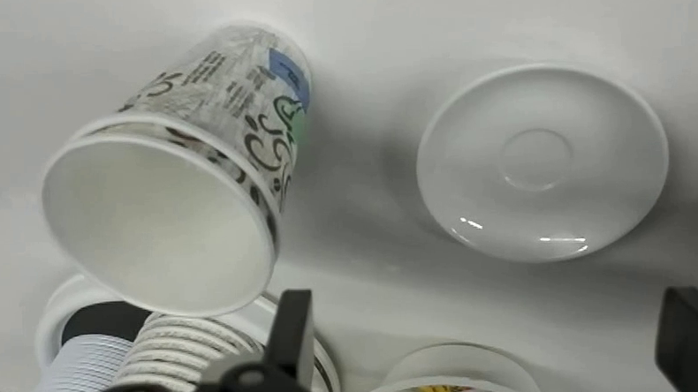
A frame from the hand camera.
How far is point x=152, y=191 from where the picture was taken? Tell me briefly.
Somewhere near 0.238 meters.
Say whether point x=291, y=338 sits closer to the lens than the saucer-like lid located at x=542, y=157 does.
yes
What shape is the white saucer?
Round and shallow
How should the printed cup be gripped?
Grip it gently around the sides so it doesn't get crushed.
Are the camera and the empty paper cup located at x=195, y=160 separated by more than 0.4 meters?
no
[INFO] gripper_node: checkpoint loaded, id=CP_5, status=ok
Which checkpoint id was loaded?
CP_5
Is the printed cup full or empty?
Empty
